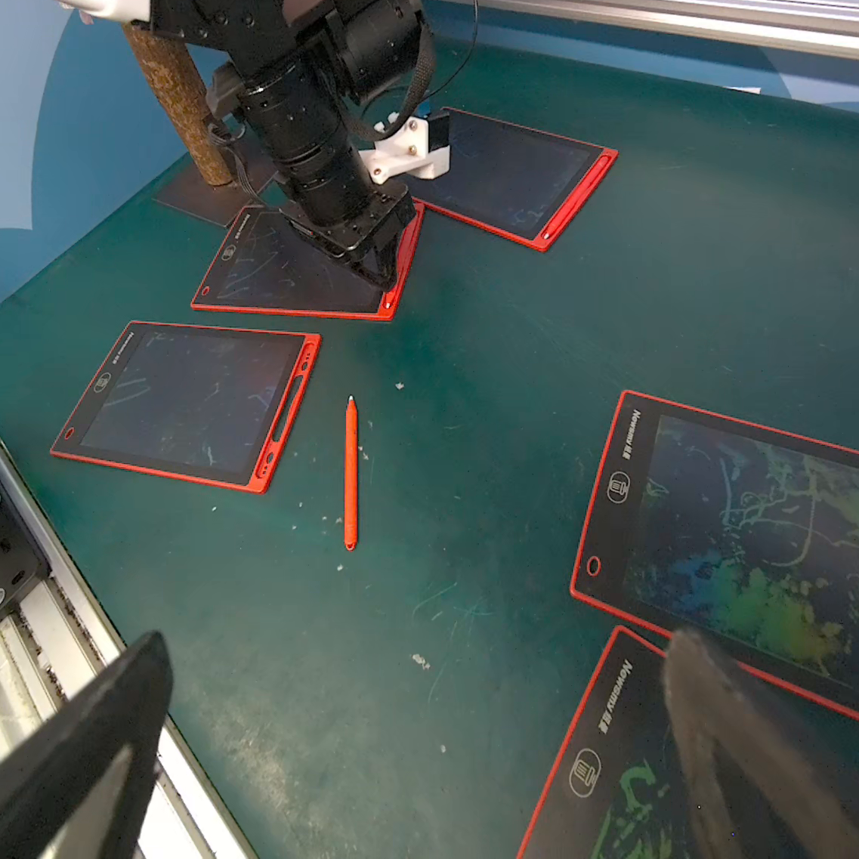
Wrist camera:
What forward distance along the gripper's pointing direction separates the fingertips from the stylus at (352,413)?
29.9 cm
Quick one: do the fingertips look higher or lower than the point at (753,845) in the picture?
higher
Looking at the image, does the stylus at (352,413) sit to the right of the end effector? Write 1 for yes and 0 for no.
0
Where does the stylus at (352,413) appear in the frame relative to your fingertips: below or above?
above
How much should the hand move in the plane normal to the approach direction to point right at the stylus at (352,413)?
left 4.7 cm, down 12.4 cm
